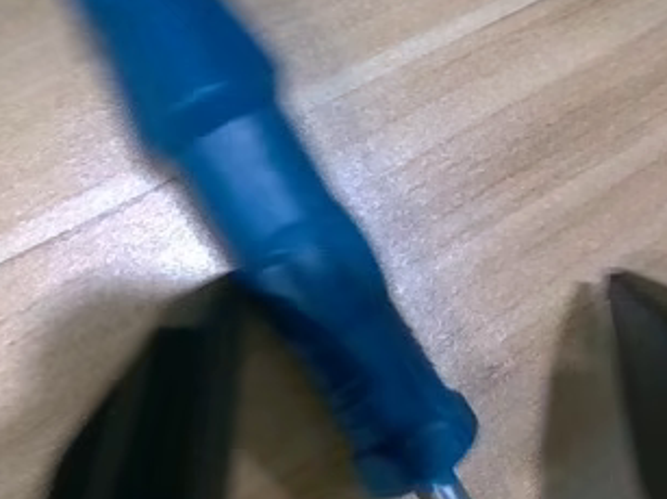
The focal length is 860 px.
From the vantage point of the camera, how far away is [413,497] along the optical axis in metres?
0.132

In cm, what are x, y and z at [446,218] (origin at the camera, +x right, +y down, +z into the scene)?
(1.8, -0.5, 13.8)

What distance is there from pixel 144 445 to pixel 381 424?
0.040 meters

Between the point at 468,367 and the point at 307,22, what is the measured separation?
0.061 meters

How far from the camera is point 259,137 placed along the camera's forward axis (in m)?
0.120

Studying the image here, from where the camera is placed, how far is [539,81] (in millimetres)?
143

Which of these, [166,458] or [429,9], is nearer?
[166,458]

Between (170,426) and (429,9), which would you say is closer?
(170,426)

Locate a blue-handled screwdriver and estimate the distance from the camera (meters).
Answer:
[261, 209], 0.119 meters

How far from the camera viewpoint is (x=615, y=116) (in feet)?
0.471

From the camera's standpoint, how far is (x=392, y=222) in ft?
0.450

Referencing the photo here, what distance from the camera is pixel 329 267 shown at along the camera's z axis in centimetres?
11.9

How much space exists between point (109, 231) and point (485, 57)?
6.7cm

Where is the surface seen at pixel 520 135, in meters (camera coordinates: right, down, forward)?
(0.031, -0.019, 0.141)

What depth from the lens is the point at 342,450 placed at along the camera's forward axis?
0.434 feet

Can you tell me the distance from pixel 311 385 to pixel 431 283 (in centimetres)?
2.5

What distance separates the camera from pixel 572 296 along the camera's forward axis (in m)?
0.139
